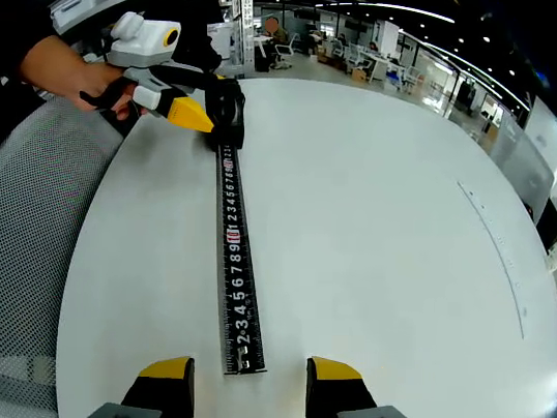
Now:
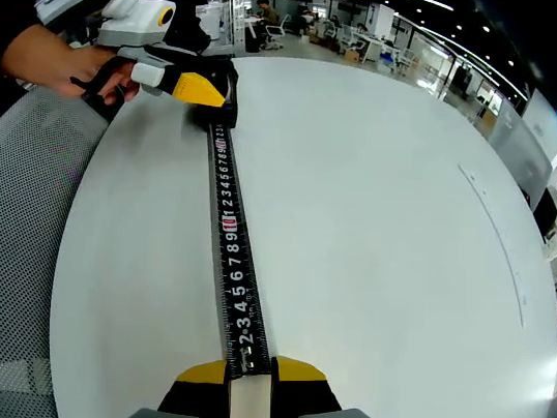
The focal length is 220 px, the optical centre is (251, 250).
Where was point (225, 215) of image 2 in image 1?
[229, 229]
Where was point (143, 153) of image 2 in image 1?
[155, 169]
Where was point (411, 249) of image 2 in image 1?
[407, 264]
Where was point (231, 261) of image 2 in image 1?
[233, 269]
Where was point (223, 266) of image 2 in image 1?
[225, 273]
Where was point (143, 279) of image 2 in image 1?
[150, 285]
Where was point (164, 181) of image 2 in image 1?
[174, 196]
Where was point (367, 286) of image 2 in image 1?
[361, 298]
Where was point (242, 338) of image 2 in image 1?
[240, 338]
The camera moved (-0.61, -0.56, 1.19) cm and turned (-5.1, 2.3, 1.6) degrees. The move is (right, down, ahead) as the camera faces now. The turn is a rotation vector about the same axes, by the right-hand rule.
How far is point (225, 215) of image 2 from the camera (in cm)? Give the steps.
Same point in image 1: (229, 229)
Lens distortion: small
Corrected for the turn = (229, 229) rotated by (5.1, -2.3, -1.6) degrees = (219, 210)
Disparity in x = 219 - 225 = -6 px, too small to triangulate
Depth by eye: about 15.9 cm
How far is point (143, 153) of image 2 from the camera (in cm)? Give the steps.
Same point in image 1: (155, 169)
Lens distortion: too large to triangulate
Depth by eye: about 20.4 cm
